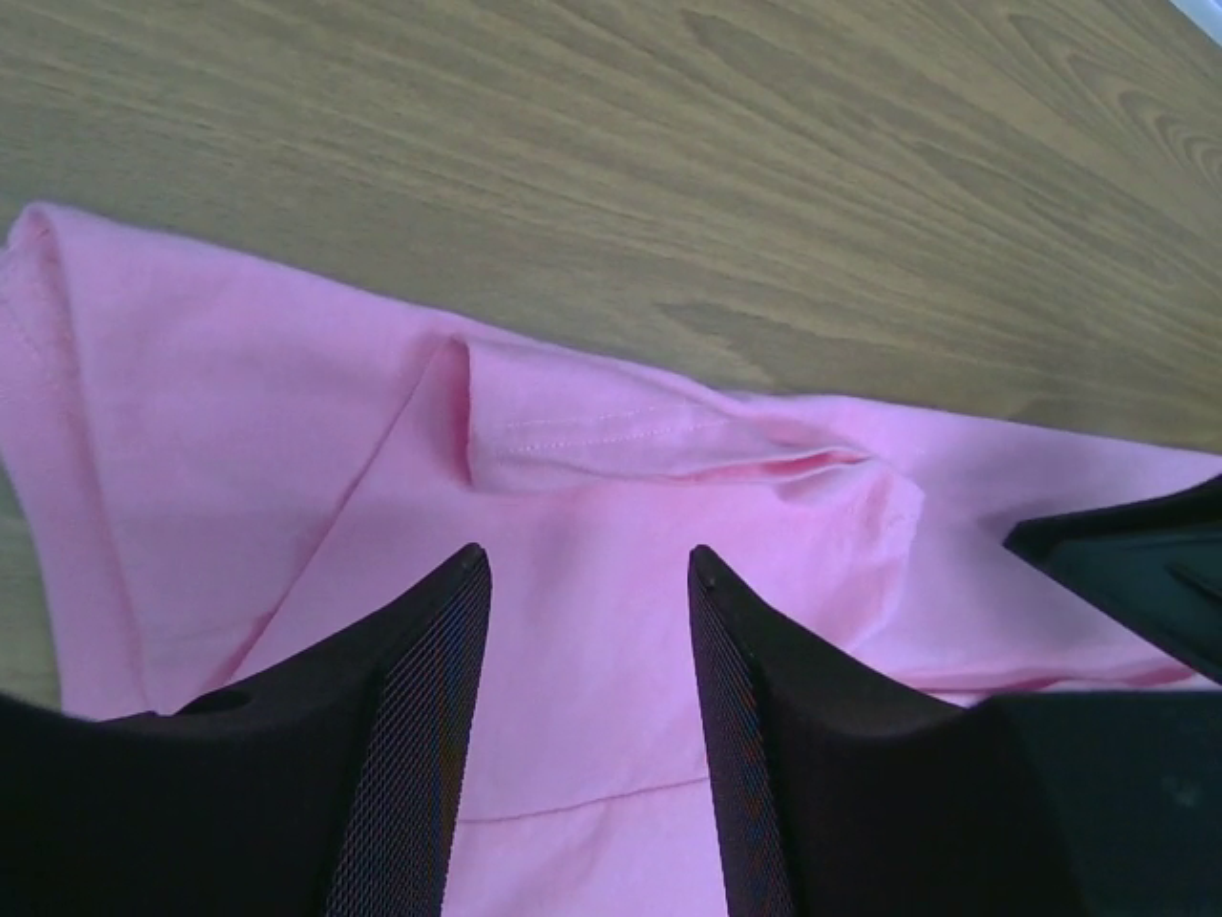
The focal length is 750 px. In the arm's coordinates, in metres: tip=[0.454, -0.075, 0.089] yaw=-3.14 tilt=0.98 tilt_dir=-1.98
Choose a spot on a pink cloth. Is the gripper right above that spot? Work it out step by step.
Pink cloth: at (249, 444)
Where the gripper would land: (469, 533)
Offset right in the picture ≈ -0.055 m
Offset up in the picture ≈ 0.024 m
Picture right, in the arm's axes = (cos(yaw), sin(yaw)) = (cos(-3.14), sin(-3.14)) = (-1.000, -0.002)
Picture up, in the arm's axes = (-sin(yaw), cos(yaw)) = (0.002, -1.000)
Move = offset right * picture right + offset up * picture up = -0.055 * (-1.000, -0.002) + 0.024 * (0.002, -1.000) = (0.055, -0.024) m
New position = tip + move = (0.454, -0.075) + (0.055, -0.024) = (0.509, -0.099) m
Length of the move = sqrt(0.055^2 + (-0.024)^2) = 0.060 m
Lined up (within 0.02 m)? 0.060 >= 0.02, so no
